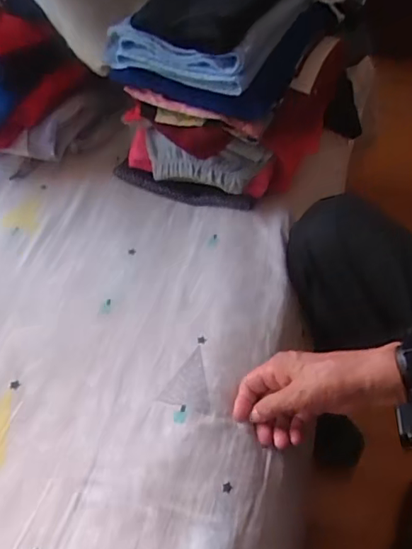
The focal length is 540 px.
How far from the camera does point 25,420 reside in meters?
0.527

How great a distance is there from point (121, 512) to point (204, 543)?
0.258 ft

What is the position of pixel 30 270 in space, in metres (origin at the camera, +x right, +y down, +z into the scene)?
(-0.215, -0.005, 0.651)

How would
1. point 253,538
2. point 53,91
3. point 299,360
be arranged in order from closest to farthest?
point 253,538 → point 299,360 → point 53,91

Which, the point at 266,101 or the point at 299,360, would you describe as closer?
the point at 299,360

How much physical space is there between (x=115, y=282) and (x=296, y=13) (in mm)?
404

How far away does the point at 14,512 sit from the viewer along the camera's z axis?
468 millimetres

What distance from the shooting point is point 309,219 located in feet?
2.137

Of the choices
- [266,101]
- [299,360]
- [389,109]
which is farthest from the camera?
[389,109]

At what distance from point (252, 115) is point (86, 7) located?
26.0 centimetres

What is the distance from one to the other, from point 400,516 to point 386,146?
128.6cm

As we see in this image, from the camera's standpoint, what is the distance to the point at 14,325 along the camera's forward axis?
591mm

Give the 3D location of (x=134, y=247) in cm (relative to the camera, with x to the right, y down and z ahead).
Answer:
(-9.2, -3.4, 69.4)

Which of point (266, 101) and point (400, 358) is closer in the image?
point (400, 358)

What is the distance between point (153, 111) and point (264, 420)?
40.2 centimetres

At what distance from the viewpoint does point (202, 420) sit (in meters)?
0.542

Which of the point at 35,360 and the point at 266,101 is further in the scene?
the point at 266,101

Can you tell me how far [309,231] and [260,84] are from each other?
0.586 ft

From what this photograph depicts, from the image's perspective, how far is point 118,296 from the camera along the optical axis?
0.642m

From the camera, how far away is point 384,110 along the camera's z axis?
1.716 metres

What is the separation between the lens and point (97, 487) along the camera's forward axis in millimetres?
488

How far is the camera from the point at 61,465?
0.500m

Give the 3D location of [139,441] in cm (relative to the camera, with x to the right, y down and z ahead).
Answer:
(-6.6, 16.5, 52.1)
